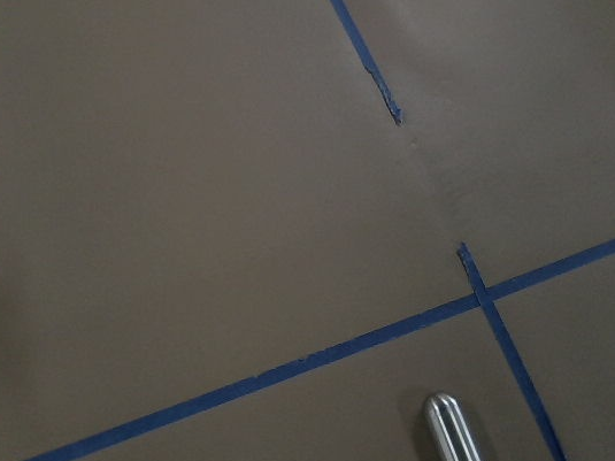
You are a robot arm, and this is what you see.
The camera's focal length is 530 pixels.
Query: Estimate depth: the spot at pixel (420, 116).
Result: Somewhere near 42.3 centimeters.
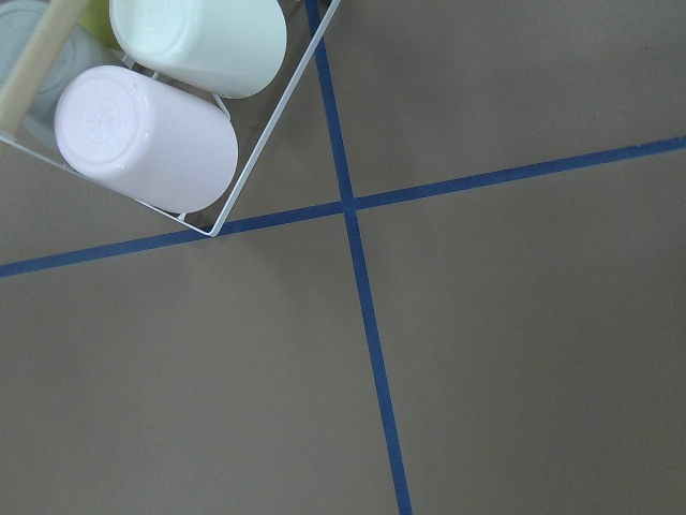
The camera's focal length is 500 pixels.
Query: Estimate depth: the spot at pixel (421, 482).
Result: Somewhere near 38.8 centimeters.
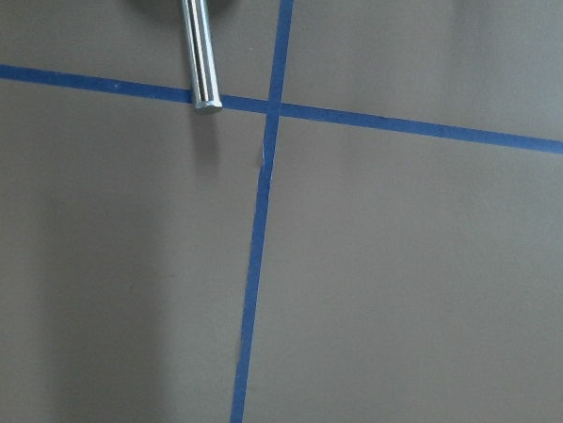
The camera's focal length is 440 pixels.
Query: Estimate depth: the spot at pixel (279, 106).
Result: Somewhere near 33.6 centimeters.
